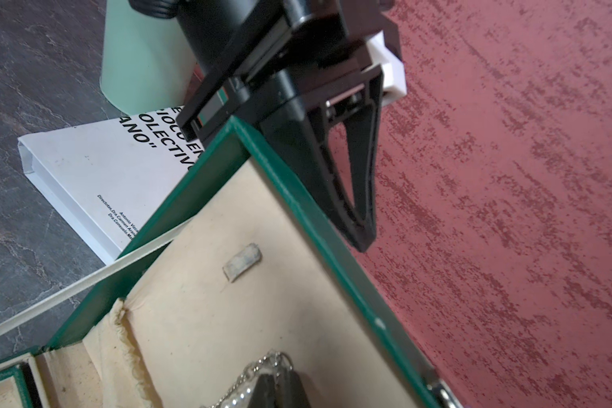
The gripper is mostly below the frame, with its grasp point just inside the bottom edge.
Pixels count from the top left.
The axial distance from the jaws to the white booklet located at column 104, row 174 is 0.175 meters.
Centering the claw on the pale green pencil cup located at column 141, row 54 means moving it 0.152 meters to the left and 0.122 meters up.
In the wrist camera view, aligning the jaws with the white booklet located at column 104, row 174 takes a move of 0.155 meters to the left and 0.025 meters up.
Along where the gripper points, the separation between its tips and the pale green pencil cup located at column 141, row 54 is 0.289 meters.
